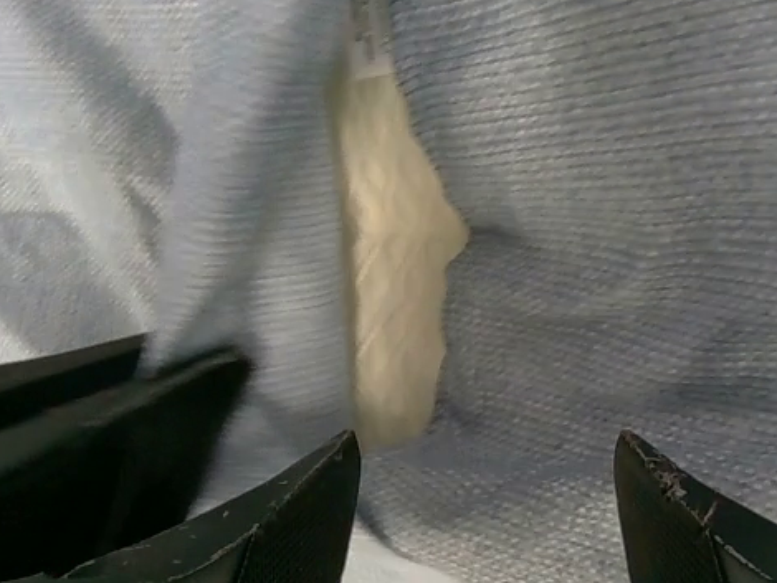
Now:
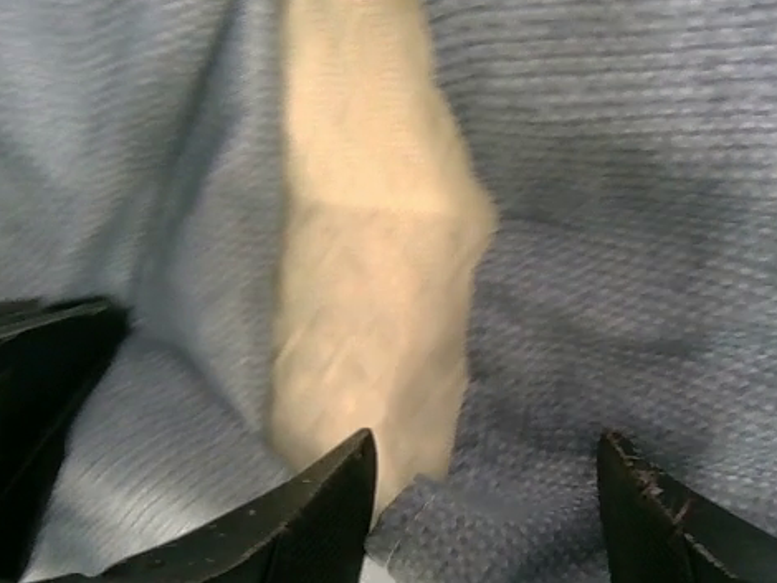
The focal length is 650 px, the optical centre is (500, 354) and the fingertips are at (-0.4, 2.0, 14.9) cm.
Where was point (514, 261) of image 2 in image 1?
[472, 260]
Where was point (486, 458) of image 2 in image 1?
[454, 412]
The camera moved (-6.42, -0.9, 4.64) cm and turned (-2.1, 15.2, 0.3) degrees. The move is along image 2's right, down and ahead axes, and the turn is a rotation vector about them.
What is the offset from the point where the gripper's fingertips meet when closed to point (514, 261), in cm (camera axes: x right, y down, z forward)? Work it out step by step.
Match in image 1: (472, 260)
Lens distortion: small
With the camera's turn undone = (472, 260) rotated by (2.1, -15.2, -0.3) degrees = (292, 231)
Disparity in x = 292 - 514 = -222 px
Pixels from centre = 292 - 500 = -208 px
Depth = (focal length · move right - pixels from centre · move ahead) / disparity = (650 · (-6.42) - (-208) · 4.64) / (-222) = (-4173 - (-965.12)) / (-222) = -3207.88 / (-222) = 14.4 cm
Right of the camera = (x - centre x) · depth / focal length = (514 - 500) · 14.4 / 650 = 0.3 cm
Down from the camera = (y - centre y) · depth / focal length = (261 - 354) · 14.4 / 650 = -2.1 cm
Offset = (right, down, depth) - fingertips = (0.3, -2.1, 14.4) - (-0.4, 2.0, 14.9) = (0.7, -4.1, -0.5) cm
Between the fingers? no
